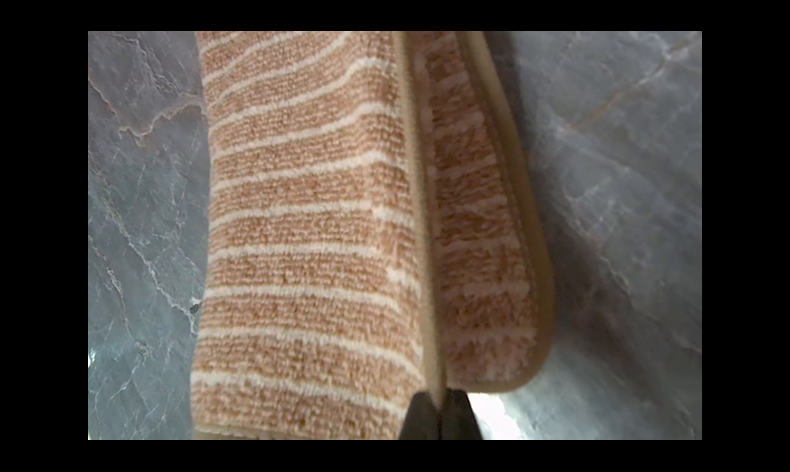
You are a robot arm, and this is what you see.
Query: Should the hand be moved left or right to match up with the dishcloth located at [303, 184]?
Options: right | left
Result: left
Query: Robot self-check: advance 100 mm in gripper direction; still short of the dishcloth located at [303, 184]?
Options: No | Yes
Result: No
